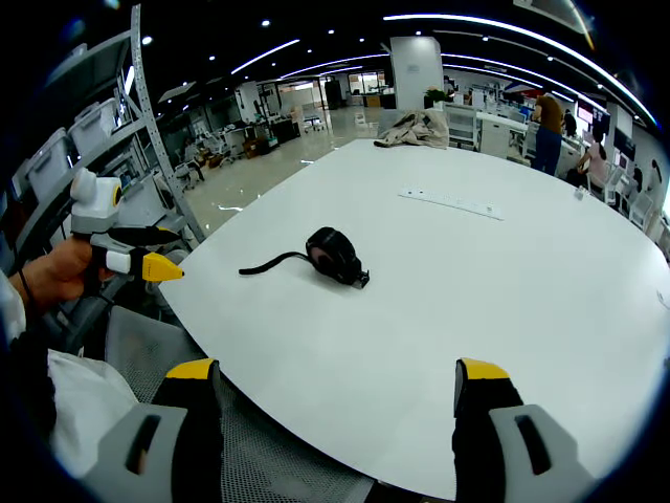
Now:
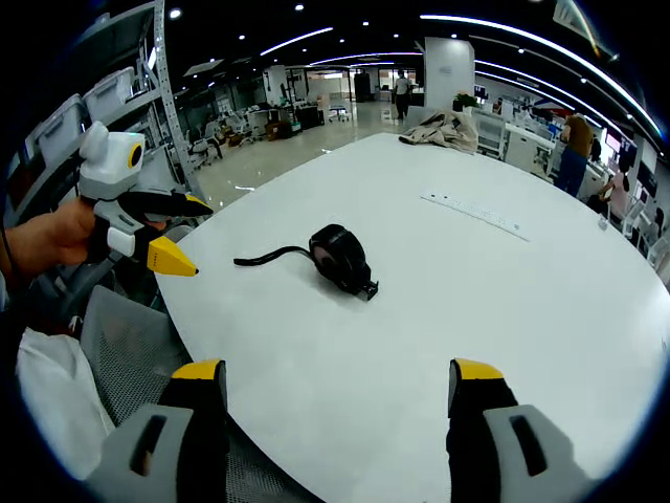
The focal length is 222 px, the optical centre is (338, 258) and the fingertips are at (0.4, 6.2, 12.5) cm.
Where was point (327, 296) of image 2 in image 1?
[326, 290]
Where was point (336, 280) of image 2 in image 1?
[333, 274]
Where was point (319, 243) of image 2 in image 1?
[315, 244]
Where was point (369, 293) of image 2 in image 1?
[362, 281]
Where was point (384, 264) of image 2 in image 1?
[376, 258]
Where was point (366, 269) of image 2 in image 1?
[357, 262]
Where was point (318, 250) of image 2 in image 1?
[315, 250]
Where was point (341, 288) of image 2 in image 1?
[338, 281]
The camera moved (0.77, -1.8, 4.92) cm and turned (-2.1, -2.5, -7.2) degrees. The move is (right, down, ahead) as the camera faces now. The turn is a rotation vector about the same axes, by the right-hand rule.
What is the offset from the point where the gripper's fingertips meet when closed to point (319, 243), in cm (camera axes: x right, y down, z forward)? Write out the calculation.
Match in image 1: (315, 244)
Lens distortion: small
With the camera's turn undone = (315, 244) rotated by (2.1, 2.5, 7.2) degrees = (327, 234)
Parallax in y = 234 - 243 = -9 px, too small to triangulate
Estimated depth ≈ 30.0 cm
Right of the camera = (x - centre x) · depth / focal length = (319 - 338) · 30.0 / 222 = -2.6 cm
Down from the camera = (y - centre y) · depth / focal length = (243 - 258) · 30.0 / 222 = -2.0 cm
From the fingertips = (right, down, depth) - fingertips = (-2.6, -2.0, 30.0) - (0.4, 6.2, 12.5) = (-3.0, -8.2, 17.5) cm
If I closed now, would that point be between the fingertips? no
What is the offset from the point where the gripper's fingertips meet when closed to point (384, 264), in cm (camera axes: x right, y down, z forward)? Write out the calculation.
Match in image 1: (376, 258)
Lens distortion: small
With the camera's turn undone = (376, 258) rotated by (2.1, 2.5, 7.2) degrees = (386, 255)
Parallax in y = 255 - 264 = -9 px, too small to triangulate
Estimated depth ≈ 36.1 cm
Right of the camera = (x - centre x) · depth / focal length = (384 - 338) · 36.1 / 222 = 7.5 cm
Down from the camera = (y - centre y) · depth / focal length = (264 - 258) · 36.1 / 222 = 1.0 cm
From the fingertips = (right, down, depth) - fingertips = (7.5, 1.0, 36.1) - (0.4, 6.2, 12.5) = (7.1, -5.2, 23.6) cm
If I closed now, would that point be between the fingertips? no
